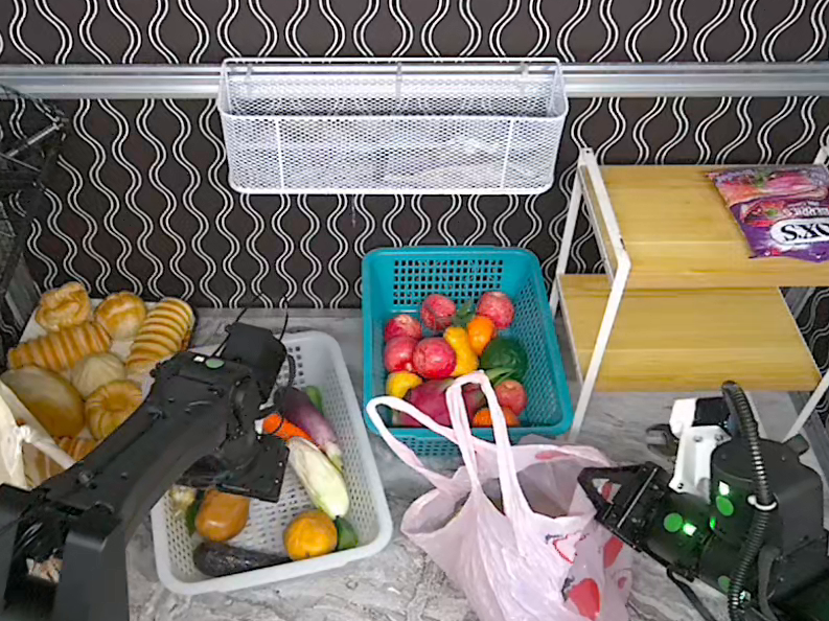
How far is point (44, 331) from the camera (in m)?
1.174
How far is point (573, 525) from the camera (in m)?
0.700
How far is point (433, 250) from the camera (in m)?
1.180
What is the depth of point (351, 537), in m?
0.940
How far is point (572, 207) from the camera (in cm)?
97.5
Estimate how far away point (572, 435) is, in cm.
100.2
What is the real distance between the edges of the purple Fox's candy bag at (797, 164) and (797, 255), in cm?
12.7
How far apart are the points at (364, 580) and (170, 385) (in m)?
0.406
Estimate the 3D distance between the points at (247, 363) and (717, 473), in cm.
42.6
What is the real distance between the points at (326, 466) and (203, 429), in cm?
37.1
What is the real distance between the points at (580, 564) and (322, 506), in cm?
33.3
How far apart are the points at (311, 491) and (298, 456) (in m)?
0.052
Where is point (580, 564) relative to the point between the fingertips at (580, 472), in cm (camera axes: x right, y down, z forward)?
1.2, 9.6, 4.4
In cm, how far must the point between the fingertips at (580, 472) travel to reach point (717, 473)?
19.9
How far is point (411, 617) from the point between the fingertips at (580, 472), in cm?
30.4
